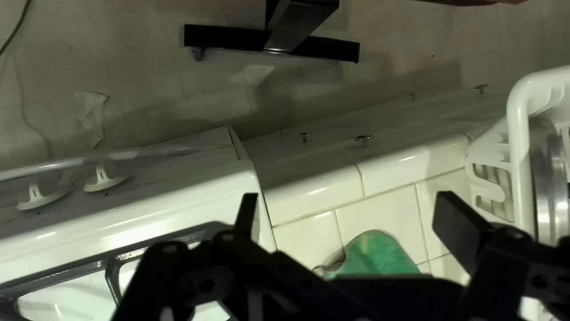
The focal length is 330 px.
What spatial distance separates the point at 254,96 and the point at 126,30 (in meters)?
0.515

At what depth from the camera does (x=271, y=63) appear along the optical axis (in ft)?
4.256

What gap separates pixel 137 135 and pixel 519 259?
1.333 meters

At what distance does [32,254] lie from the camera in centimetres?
34.3

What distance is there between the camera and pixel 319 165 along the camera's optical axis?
0.465 meters

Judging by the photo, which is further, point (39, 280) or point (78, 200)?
point (78, 200)

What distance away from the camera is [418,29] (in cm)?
137.4

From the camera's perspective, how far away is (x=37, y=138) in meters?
1.203

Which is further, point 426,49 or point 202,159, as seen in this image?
point 426,49

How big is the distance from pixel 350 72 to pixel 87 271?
1216 mm

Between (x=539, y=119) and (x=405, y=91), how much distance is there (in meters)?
1.144

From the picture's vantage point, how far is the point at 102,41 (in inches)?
46.35

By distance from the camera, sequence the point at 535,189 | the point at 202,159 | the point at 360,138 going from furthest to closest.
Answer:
the point at 360,138 > the point at 202,159 > the point at 535,189

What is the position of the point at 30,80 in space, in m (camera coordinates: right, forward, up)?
(-0.915, 1.164, 0.293)

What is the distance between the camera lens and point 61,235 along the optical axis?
1.132 ft

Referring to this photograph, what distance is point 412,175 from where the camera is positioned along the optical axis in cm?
41.9

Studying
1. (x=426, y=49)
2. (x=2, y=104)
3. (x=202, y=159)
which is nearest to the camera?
(x=202, y=159)

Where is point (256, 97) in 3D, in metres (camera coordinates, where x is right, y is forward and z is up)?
(-0.125, 1.311, 0.260)

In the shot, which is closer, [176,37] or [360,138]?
[360,138]

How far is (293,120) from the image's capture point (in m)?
1.354

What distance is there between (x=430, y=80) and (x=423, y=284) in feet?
4.968

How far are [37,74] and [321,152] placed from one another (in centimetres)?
116.5

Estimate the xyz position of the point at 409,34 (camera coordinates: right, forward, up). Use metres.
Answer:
(0.512, 1.371, 0.540)
